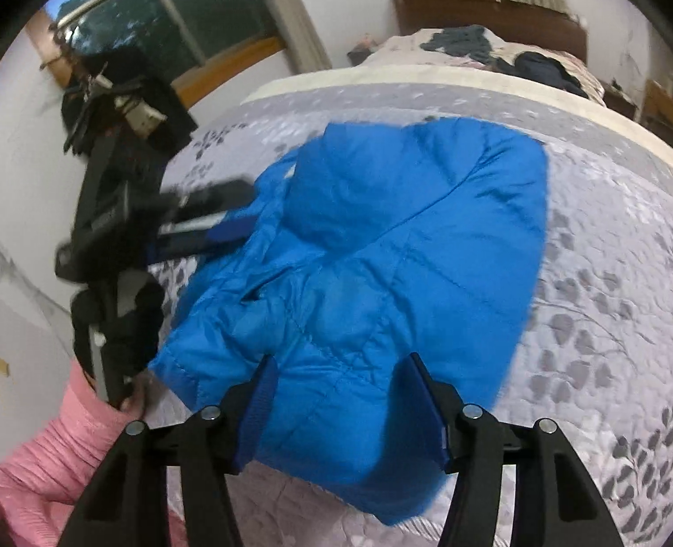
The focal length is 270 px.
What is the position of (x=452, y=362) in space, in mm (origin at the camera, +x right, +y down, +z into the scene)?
(57, 43, 118)

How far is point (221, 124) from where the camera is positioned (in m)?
0.645

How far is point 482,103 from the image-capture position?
367mm

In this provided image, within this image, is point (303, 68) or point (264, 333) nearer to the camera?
point (264, 333)

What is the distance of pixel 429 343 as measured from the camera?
4.90 inches

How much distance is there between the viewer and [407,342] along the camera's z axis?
12.6cm

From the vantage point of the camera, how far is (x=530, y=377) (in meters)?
0.162

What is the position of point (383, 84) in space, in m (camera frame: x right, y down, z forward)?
(0.105, -0.434, 0.504)

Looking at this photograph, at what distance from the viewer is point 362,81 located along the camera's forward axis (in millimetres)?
546

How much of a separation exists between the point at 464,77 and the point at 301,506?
0.775m

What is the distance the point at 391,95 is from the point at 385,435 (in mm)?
567

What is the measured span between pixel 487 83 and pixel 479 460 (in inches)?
25.96

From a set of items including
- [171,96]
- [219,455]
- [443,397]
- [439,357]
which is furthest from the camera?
[171,96]

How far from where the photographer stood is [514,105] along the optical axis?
0.343 metres

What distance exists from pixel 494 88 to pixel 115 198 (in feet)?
2.097

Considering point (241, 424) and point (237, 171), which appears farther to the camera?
point (237, 171)

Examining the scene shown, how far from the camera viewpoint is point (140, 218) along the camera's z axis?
134mm

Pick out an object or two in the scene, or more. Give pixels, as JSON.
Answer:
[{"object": "jacket", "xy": [339, 423]}, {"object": "pink sleeve", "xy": [38, 453]}]
